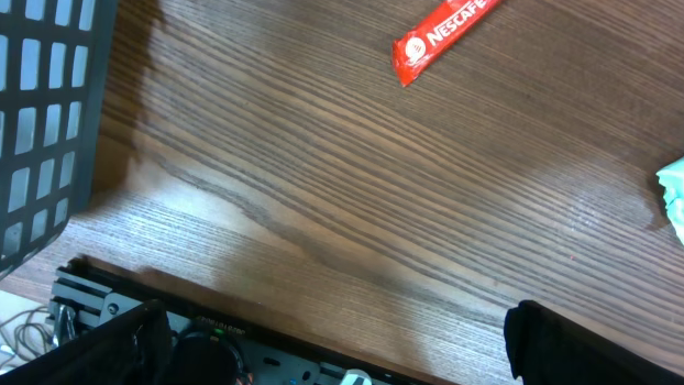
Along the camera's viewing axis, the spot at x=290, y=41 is twenty-eight centimetres out.
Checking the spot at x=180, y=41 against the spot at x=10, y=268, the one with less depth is the spot at x=10, y=268.
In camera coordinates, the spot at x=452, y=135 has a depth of thirty centimetres.
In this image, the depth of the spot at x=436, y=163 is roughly thirty centimetres.
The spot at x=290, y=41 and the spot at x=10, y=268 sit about twenty-four centimetres from each other.
